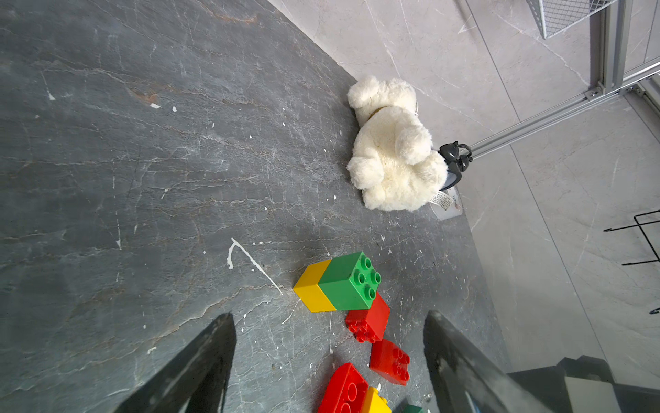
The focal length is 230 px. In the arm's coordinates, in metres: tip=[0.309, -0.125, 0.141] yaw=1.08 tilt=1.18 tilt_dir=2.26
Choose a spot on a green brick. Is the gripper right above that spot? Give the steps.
Green brick: at (349, 281)
Where the gripper would land: (216, 338)
Error right in the picture ~ 0.069 m
Error up in the picture ~ 0.037 m
Picture right, in the arm's axes = (cos(yaw), sin(yaw)) = (cos(1.08), sin(1.08)) = (0.471, 0.882)
Picture up, in the arm's axes = (-sin(yaw), cos(yaw)) = (-0.882, 0.471)
Move = error right * picture right + error up * picture up = 0.069 * (0.471, 0.882) + 0.037 * (-0.882, 0.471) = (0.000, 0.078) m
Target = tip + move = (0.309, -0.125) + (0.000, 0.078) = (0.309, -0.047) m
Length of the move = sqrt(0.000**2 + 0.078**2) = 0.078 m
Lined up (within 0.02 m)? 0.078 >= 0.02, so no
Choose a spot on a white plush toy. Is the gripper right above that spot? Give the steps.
White plush toy: at (397, 169)
Where the gripper would land: (216, 338)
Error right in the picture ~ 0.192 m
Error up in the picture ~ 0.210 m
Picture right, in the arm's axes = (cos(yaw), sin(yaw)) = (cos(1.08), sin(1.08)) = (0.471, 0.882)
Picture up, in the arm's axes = (-sin(yaw), cos(yaw)) = (-0.882, 0.471)
Move = error right * picture right + error up * picture up = 0.192 * (0.471, 0.882) + 0.210 * (-0.882, 0.471) = (-0.095, 0.268) m
Target = tip + move = (0.309, -0.125) + (-0.095, 0.268) = (0.214, 0.143) m
Length of the move = sqrt((-0.095)**2 + 0.268**2) = 0.284 m
Lined up (within 0.02 m)? 0.284 >= 0.02, so no
